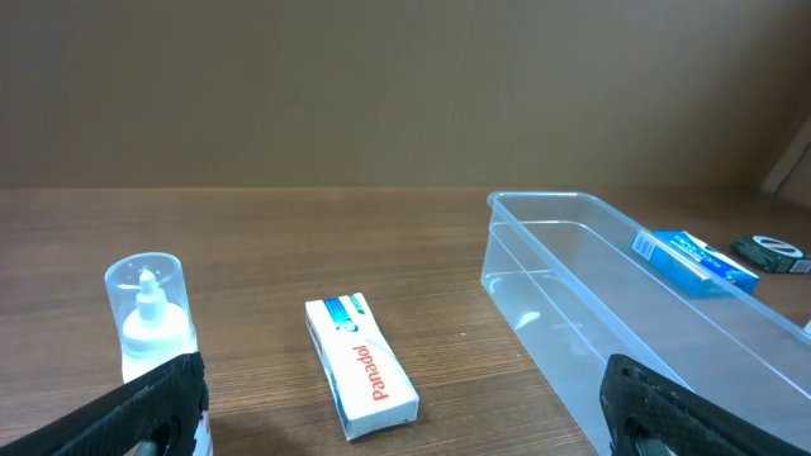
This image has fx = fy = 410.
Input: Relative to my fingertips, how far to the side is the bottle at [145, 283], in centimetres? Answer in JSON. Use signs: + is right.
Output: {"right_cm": -11.7}
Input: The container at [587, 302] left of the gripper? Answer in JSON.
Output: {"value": false}
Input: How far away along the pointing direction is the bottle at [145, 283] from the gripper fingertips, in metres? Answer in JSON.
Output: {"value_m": 0.083}
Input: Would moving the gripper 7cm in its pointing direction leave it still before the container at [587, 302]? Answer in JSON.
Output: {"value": true}
